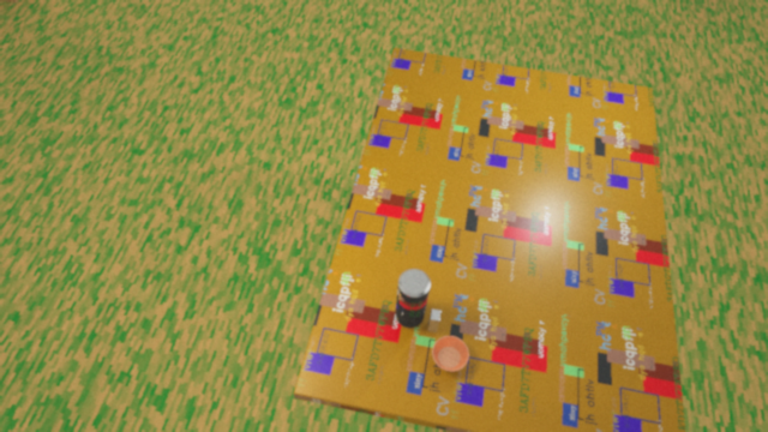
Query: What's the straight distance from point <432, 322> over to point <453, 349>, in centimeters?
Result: 6.6 cm
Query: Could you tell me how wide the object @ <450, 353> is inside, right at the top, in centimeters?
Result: 6.0 cm
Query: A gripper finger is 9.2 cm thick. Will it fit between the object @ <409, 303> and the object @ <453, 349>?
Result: nope
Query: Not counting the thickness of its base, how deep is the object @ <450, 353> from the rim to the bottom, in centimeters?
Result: 2.0 cm
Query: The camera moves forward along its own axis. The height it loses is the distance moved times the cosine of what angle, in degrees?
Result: 34 degrees
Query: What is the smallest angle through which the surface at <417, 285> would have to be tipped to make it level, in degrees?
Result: 0 degrees
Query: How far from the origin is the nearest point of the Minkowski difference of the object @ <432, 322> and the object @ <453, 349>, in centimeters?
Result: 1.8 cm
